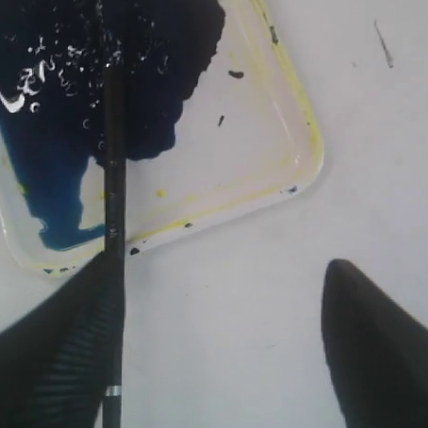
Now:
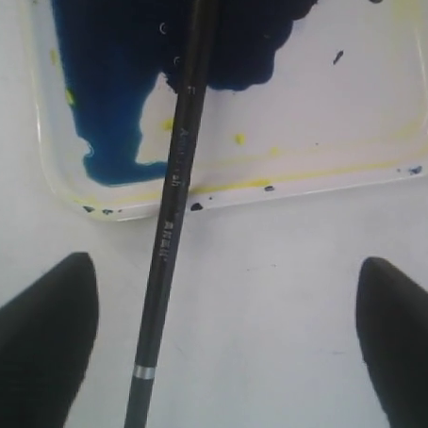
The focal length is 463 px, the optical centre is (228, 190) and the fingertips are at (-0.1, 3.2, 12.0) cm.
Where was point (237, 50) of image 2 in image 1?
[145, 129]
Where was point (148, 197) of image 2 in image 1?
[94, 251]
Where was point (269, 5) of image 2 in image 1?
[162, 93]
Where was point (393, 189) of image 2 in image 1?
[281, 207]
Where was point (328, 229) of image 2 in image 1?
[241, 248]
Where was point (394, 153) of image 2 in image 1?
[275, 180]
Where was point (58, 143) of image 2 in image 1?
[17, 225]
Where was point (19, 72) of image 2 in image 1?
out of view
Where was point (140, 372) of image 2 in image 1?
[109, 391]
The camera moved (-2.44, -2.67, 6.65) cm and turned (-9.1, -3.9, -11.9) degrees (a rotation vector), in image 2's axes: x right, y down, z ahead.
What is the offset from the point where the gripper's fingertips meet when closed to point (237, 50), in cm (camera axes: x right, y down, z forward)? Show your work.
Match in image 1: (145, 129)
Lens distortion: small
Corrected for the turn = (145, 129) rotated by (9.1, 3.9, 11.9) degrees = (197, 40)
Parallax in x = 197 - 237 = -40 px
Pixels from centre = 197 - 228 = -31 px
Depth = (focal length * move right - pixels from centre * move ahead) / parallax = (463 * (-2.44) - (-31) * 6.65) / (-40) = (-1129.72 - (-206.15)) / (-40) = -923.57 / (-40) = 23.1 cm
Right of the camera = (x - centre x) * depth / focal length = (237 - 228) * 23.1 / 463 = 0.4 cm
Down from the camera = (y - centre y) * depth / focal length = (50 - 190) * 23.1 / 463 = -7.0 cm
Offset = (right, down, depth) - fingertips = (0.4, -7.0, 23.1) - (-0.1, 3.2, 12.0) = (0.5, -10.2, 11.1) cm
Between the fingers? no
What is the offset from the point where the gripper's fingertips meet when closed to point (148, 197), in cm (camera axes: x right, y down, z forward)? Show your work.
Match in image 1: (94, 251)
Lens distortion: small
Corrected for the turn = (94, 251) rotated by (9.1, 3.9, 11.9) degrees = (126, 152)
Parallax in y = 152 - 197 = -45 px
Pixels from centre = 152 - 190 = -38 px
Depth = (focal length * move down - pixels from centre * move ahead) / parallax = (463 * (-2.67) - (-38) * 6.65) / (-45) = (-1236.21 - (-252.7)) / (-45) = -983.51 / (-45) = 21.9 cm
Right of the camera = (x - centre x) * depth / focal length = (148 - 228) * 21.9 / 463 = -3.8 cm
Down from the camera = (y - centre y) * depth / focal length = (197 - 190) * 21.9 / 463 = 0.3 cm
Offset = (right, down, depth) - fingertips = (-3.8, 0.3, 21.9) - (-0.1, 3.2, 12.0) = (-3.7, -2.9, 9.9) cm
Between the fingers? no
